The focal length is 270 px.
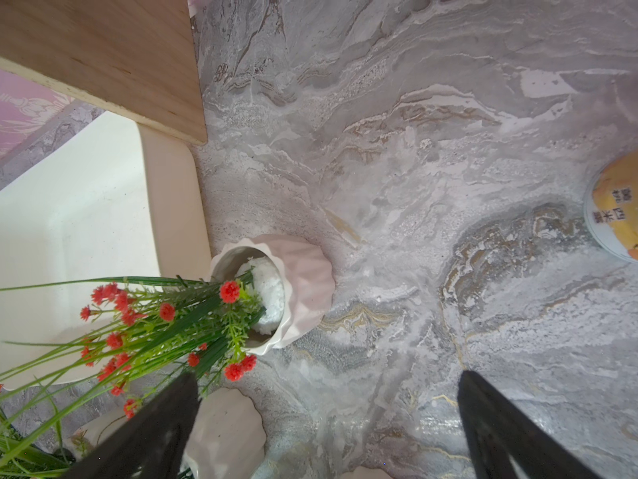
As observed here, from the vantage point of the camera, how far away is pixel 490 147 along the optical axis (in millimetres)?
211

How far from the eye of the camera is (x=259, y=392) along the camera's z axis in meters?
0.30

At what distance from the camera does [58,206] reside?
44.0 centimetres

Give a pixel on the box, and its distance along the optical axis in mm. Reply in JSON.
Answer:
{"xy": [173, 198], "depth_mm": 289}

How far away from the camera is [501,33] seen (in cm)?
20.8

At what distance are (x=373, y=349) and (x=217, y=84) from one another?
0.33 meters

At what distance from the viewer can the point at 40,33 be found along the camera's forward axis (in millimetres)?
198

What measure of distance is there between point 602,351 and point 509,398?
0.07 metres

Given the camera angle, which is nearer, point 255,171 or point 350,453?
point 350,453

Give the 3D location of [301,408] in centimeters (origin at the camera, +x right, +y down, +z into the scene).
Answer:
(-1.8, 16.2, 28.0)

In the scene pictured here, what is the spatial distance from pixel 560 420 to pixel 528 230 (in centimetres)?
13.1

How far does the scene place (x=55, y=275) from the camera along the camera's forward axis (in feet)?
1.50

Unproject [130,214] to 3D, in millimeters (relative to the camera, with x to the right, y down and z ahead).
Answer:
(-269, -33, 388)

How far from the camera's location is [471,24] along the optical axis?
8.54 inches

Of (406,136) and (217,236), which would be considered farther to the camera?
(217,236)

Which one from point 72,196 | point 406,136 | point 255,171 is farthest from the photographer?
point 72,196

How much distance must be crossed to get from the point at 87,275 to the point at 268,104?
1.253 ft

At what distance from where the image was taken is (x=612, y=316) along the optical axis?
181 millimetres
